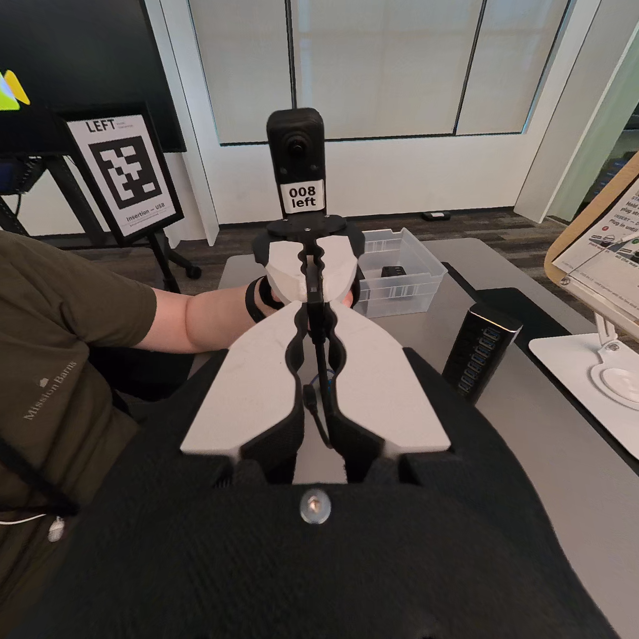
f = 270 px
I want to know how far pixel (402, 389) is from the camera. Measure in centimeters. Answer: 7.9 cm
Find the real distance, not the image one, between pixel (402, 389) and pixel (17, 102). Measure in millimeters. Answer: 1776 mm
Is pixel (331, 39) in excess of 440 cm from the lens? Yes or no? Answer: no
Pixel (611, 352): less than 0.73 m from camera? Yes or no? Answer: yes
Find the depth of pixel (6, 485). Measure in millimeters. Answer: 266 mm
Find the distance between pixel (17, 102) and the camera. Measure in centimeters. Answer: 104.8 cm
